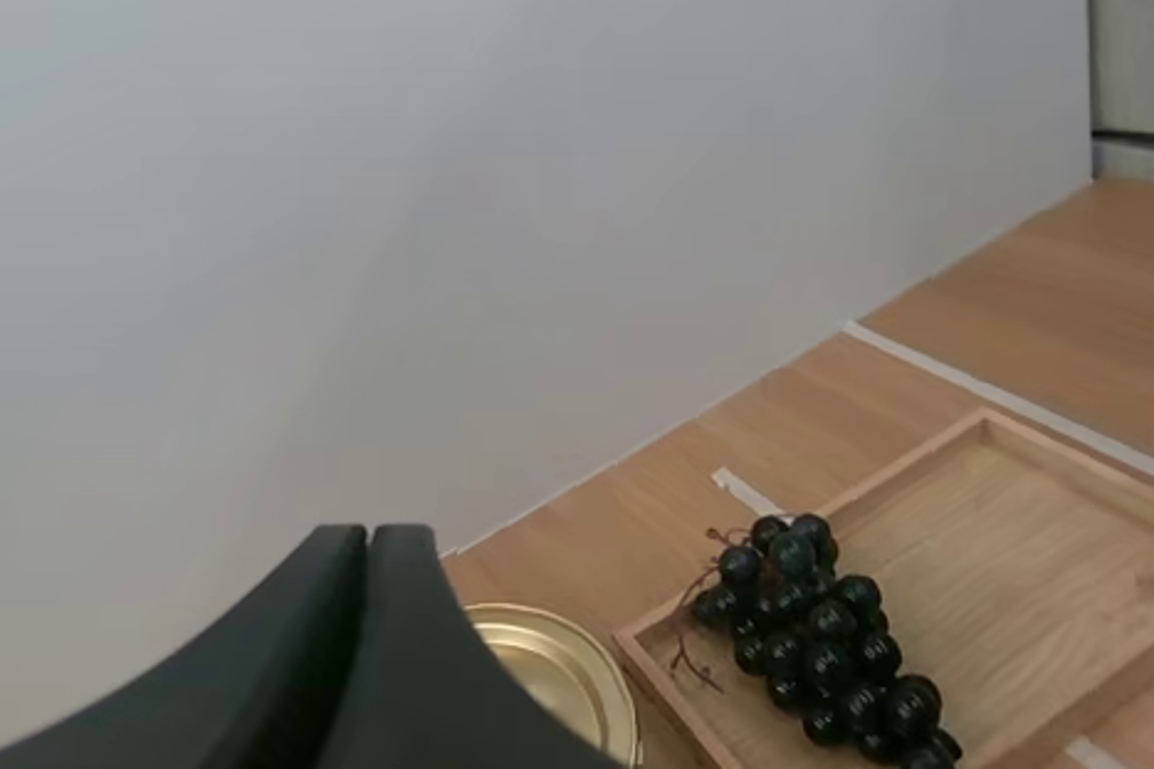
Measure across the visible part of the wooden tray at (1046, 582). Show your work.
Real size: about 16.5 cm
Opposite edges: (853, 489), (1047, 758)
Size in pixels = sqrt((1047 - 853)^2 + (758 - 489)^2) = 332 px
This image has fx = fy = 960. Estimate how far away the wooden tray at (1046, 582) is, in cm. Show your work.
Distance from the camera = focal length * real size / size in pixels = 960 * 16.5 / 332 = 47.7 cm
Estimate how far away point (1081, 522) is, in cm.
49.2
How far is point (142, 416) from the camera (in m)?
0.52
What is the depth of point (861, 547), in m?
0.52
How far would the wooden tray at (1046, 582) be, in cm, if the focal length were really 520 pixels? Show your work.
Distance from the camera = focal length * real size / size in pixels = 520 * 16.5 / 332 = 25.8 cm
